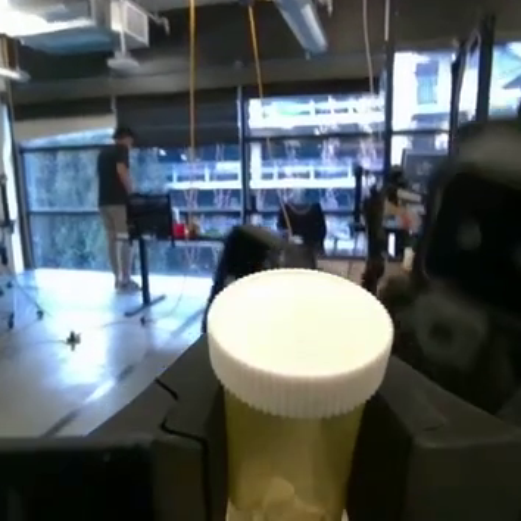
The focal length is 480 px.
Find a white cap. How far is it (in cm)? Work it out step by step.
Pixel: (300, 328)
Edge pixels: (209, 343), (390, 343)
Apparent size = 390 - 209 = 181 px
Physical size ≈ 2.5 cm
Depth = focal length × physical size / apparent size = 480 × 2.5 / 181 = 6.6 cm
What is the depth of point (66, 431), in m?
2.545
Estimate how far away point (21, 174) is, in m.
5.445
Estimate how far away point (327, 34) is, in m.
4.694
